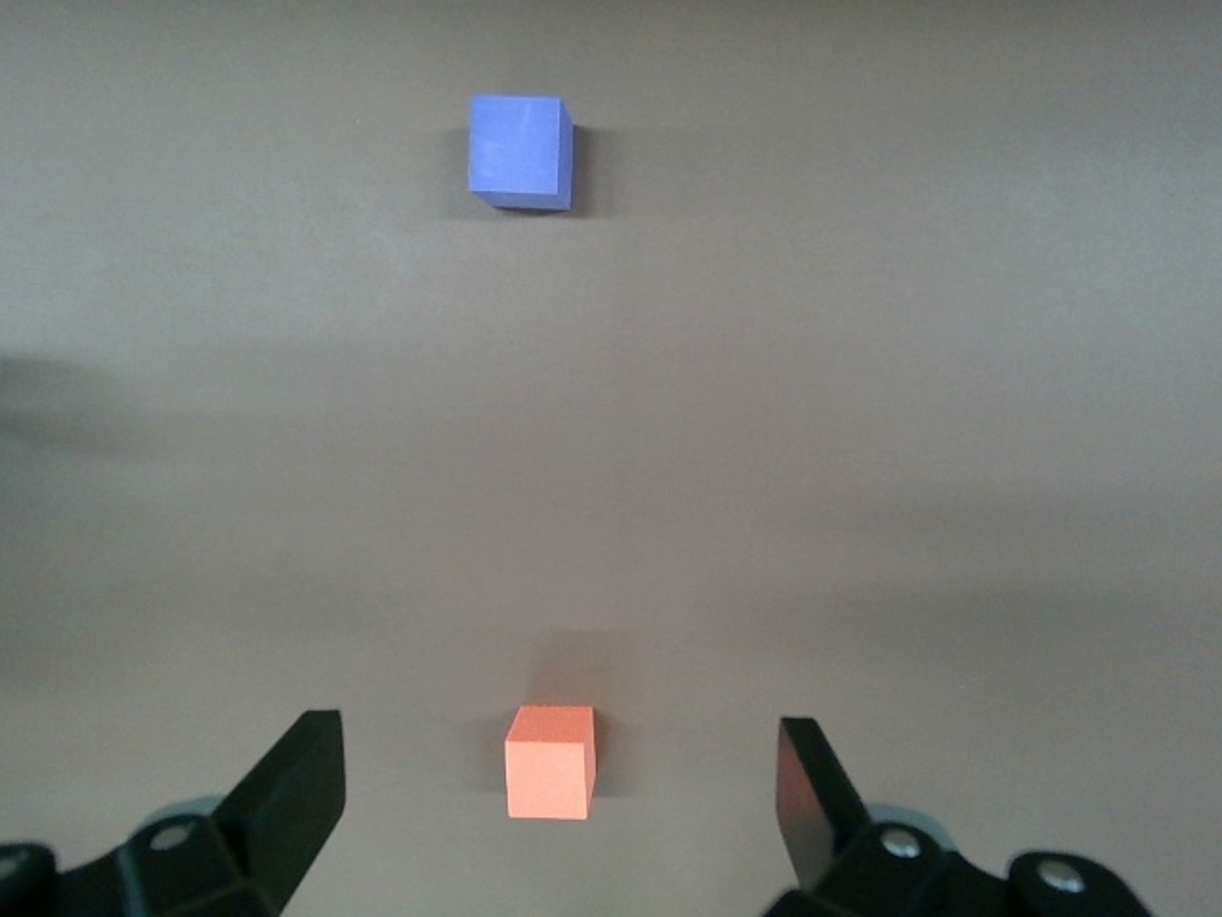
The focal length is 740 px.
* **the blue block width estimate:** 6.7 cm
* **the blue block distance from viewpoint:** 48.0 cm
